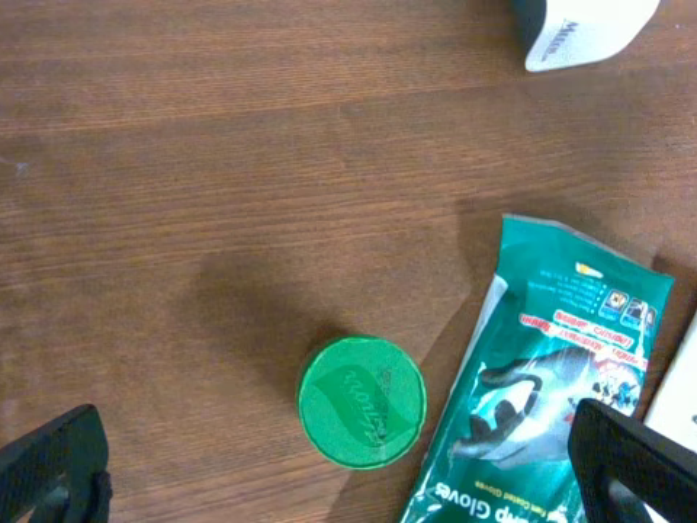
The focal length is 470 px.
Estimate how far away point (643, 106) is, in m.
0.38
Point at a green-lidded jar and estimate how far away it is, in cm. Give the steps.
Location: (360, 387)
Edge pixels: (362, 336), (362, 468)
Size in the image = 468 − 336 = 132 px
Actual size ≈ 6.7 cm
Distance from the camera = focal length × actual size / size in the image = 470 × 6.7 / 132 = 23.9 cm
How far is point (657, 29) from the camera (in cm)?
39.6
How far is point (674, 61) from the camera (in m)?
0.39
